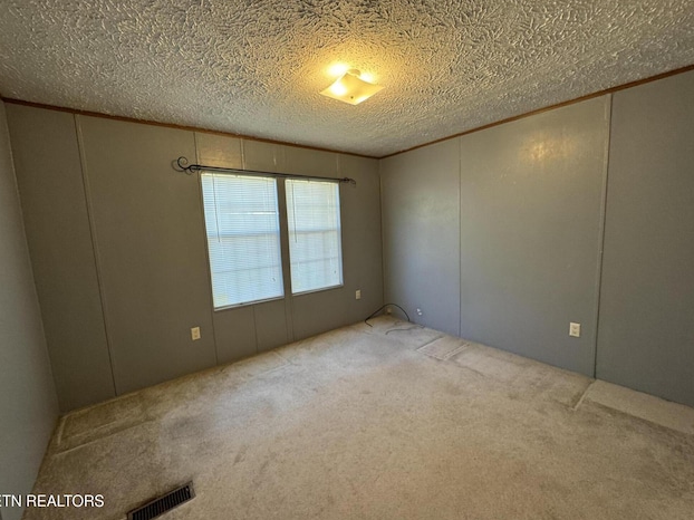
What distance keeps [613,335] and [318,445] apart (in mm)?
2363

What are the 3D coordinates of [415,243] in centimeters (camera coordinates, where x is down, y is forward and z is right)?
(-21, 372, 87)

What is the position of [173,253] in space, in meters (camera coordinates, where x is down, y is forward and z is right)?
(-0.06, 2.61, -1.54)

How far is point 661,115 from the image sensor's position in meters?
1.96

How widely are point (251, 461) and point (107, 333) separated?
5.29 ft

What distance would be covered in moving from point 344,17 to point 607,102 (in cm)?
211

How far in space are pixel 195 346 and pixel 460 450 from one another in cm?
234

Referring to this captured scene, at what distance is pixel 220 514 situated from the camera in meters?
1.38

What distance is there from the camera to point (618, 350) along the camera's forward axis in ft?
7.46

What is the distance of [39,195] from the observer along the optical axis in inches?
81.2

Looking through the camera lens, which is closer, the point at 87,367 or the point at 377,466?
the point at 377,466

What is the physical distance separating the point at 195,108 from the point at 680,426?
3886 millimetres

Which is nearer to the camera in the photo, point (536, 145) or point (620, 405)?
point (620, 405)

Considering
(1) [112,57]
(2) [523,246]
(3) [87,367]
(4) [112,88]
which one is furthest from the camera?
(2) [523,246]

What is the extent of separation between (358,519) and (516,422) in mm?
1208

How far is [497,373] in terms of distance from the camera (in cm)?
255

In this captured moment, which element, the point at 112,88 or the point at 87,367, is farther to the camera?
the point at 87,367

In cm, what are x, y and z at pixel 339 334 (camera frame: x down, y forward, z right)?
(91, 360, -9)

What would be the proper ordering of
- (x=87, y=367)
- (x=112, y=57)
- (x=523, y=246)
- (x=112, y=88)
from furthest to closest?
(x=523, y=246), (x=87, y=367), (x=112, y=88), (x=112, y=57)

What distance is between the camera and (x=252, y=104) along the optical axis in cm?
218

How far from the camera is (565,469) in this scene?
155 cm

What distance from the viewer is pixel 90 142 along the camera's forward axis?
2.22 metres

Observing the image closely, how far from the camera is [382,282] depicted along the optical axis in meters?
4.23
